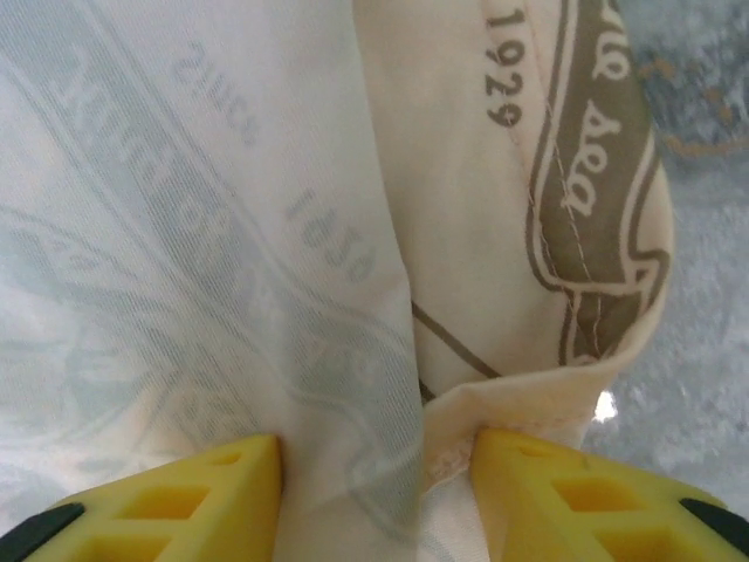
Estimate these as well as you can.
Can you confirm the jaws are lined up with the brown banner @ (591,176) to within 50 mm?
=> nope
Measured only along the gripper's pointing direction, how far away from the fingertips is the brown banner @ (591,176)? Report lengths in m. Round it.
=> Something like 0.01 m.
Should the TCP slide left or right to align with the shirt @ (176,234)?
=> It's left for the shirt @ (176,234).
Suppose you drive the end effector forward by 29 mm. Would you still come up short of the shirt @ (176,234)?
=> nope
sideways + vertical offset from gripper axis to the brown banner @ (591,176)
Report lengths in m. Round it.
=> Go 0.04 m to the right and 0.05 m up.
